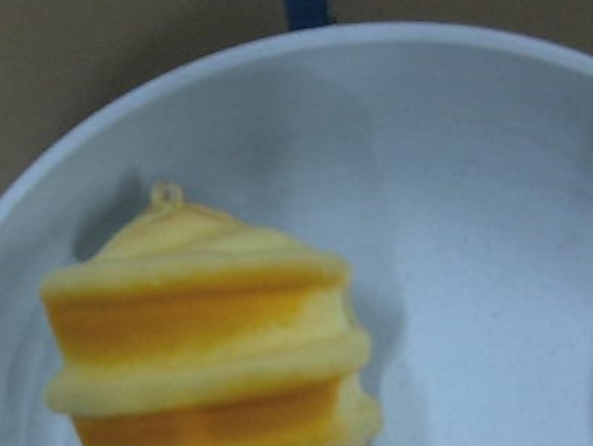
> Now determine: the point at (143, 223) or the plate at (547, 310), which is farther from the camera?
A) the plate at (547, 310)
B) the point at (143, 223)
A
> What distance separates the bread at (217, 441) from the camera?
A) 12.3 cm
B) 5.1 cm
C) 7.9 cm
A
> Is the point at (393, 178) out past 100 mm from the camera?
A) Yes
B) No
A
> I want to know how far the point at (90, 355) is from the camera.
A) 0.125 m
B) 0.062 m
A
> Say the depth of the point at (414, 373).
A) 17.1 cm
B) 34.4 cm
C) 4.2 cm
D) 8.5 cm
A
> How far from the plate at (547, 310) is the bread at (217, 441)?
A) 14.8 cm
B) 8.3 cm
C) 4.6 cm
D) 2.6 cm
B
